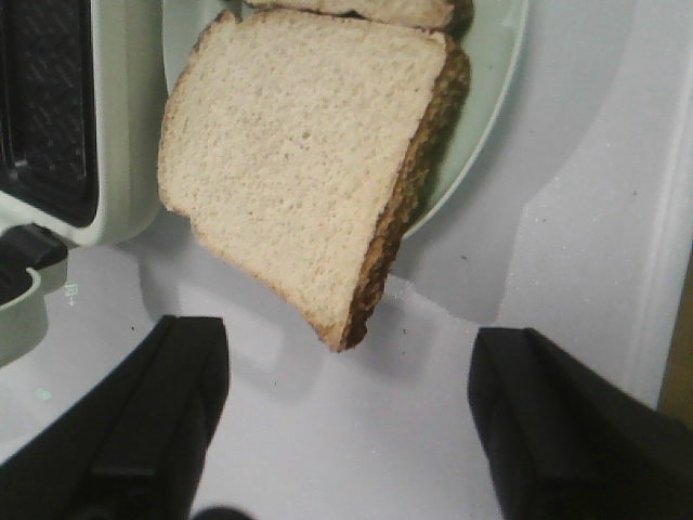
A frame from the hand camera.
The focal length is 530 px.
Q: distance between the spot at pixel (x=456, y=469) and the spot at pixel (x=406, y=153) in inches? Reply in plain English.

About 5.0in.

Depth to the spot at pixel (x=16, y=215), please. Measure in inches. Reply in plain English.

12.4in, roughly.

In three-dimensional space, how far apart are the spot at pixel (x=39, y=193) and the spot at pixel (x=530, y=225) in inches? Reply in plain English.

About 10.4in.

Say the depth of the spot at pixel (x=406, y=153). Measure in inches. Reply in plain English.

The spot at pixel (x=406, y=153) sits about 6.8in away.

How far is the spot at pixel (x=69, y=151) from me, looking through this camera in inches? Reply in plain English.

Somewhere near 10.9in.

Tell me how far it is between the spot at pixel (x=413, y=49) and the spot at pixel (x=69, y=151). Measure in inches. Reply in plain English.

About 7.6in apart.

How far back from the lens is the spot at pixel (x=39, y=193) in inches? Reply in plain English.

Somewhere near 11.8in.

